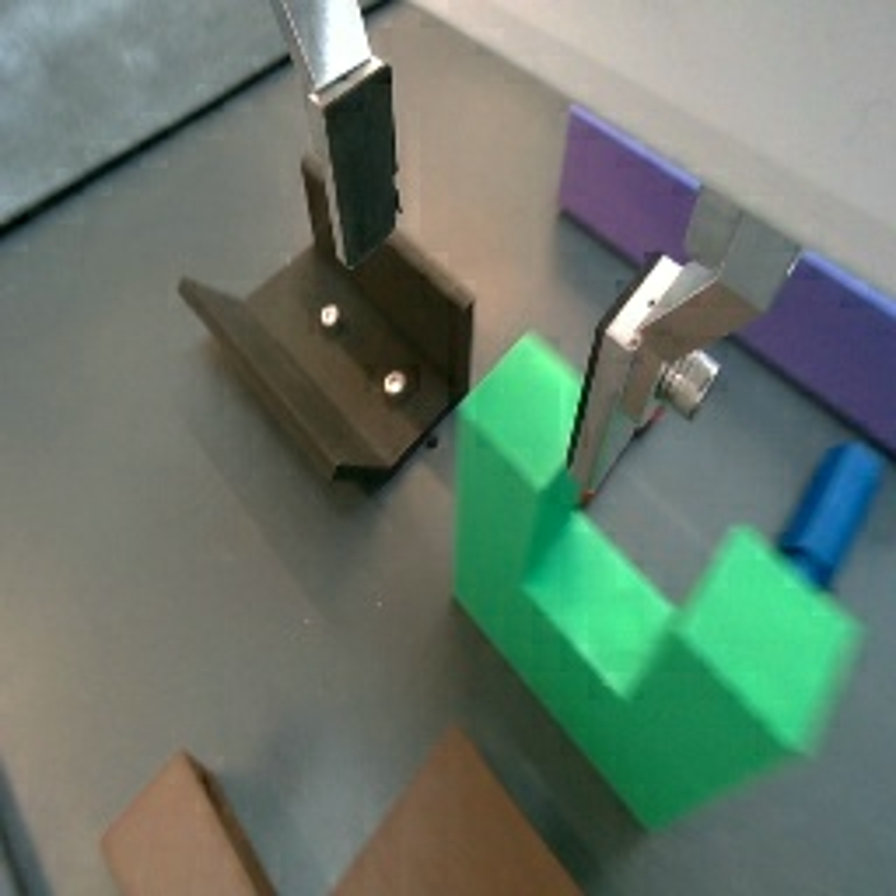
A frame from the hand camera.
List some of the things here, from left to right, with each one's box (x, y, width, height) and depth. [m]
- brown block: [102, 752, 171, 144]; 0.169 m
- black metal bracket: [178, 158, 294, 325]; 0.281 m
- brown block: [336, 728, 245, 168]; 0.169 m
- green U-shaped block: [455, 336, 406, 490]; 0.142 m
- purple block: [560, 108, 336, 347]; 0.254 m
- blue cylinder: [777, 441, 109, 147]; 0.232 m

